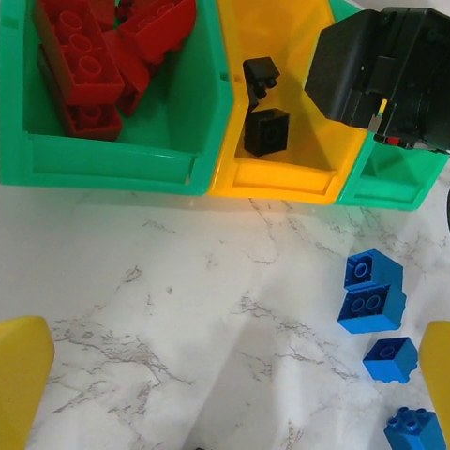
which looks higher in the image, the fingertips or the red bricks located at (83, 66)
The red bricks located at (83, 66) is higher in the image.

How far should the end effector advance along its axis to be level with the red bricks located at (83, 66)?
Approx. 0.165m.

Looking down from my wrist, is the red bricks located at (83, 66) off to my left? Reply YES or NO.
YES.

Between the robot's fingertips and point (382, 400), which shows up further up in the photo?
In the photo, the robot's fingertips appear further up.

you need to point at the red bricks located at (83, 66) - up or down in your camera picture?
Up, in the camera frame.

